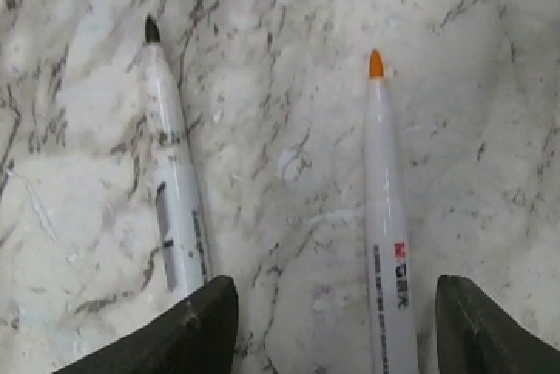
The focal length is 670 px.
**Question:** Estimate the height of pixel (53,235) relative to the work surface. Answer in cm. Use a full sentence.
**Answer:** Measured up from the work surface, pixel (53,235) is at 0.0 centimeters.

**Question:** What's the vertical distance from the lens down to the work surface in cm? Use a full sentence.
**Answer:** The camera is 16.4 centimeters above the work surface.

